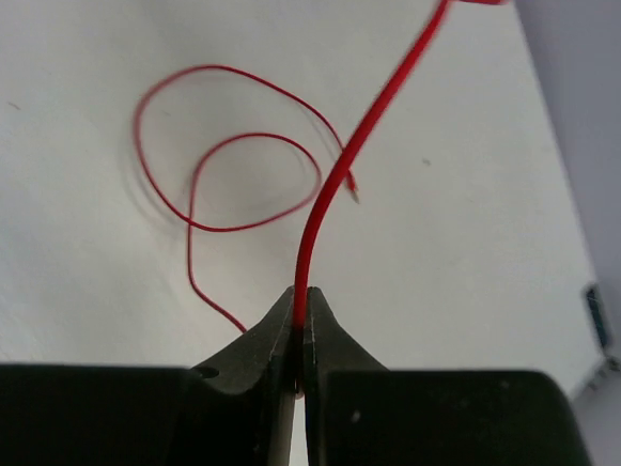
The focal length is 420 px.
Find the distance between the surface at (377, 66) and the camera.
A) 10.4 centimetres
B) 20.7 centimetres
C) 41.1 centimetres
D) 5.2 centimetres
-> C)
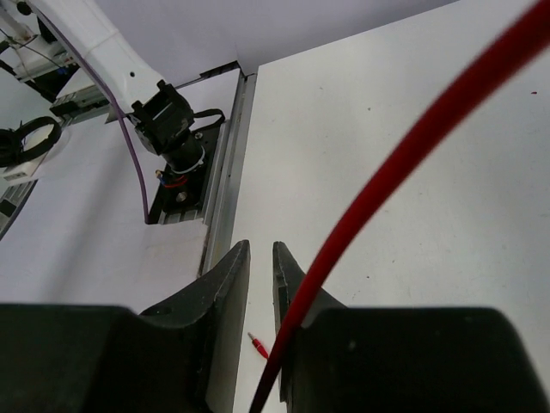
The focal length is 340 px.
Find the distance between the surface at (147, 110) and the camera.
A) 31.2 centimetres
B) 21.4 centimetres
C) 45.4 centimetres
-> C)
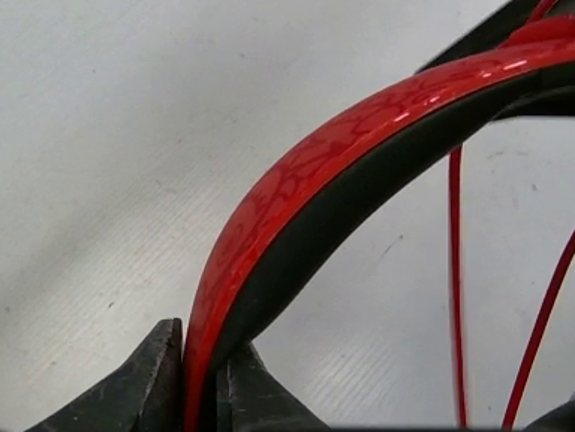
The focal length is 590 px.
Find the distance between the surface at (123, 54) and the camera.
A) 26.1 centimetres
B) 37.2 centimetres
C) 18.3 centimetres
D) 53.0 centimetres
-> B)
